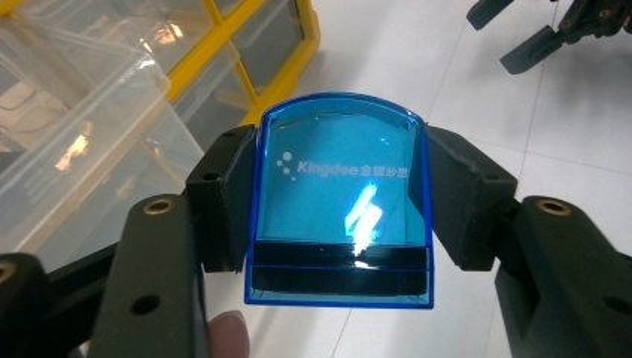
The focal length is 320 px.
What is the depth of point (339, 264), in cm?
9.2
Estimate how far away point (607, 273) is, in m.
0.056
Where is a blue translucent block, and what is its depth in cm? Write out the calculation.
Pixel: (340, 249)
Endpoints: (338, 304), (344, 94)
Size in the image = sqrt((344 - 338)**2 + (304 - 94)**2) = 210 px
True size ~ 6.3 cm
Distance from the camera = focal length * true size / size in the image = 320 * 6.3 / 210 = 9.6 cm
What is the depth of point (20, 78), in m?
0.169
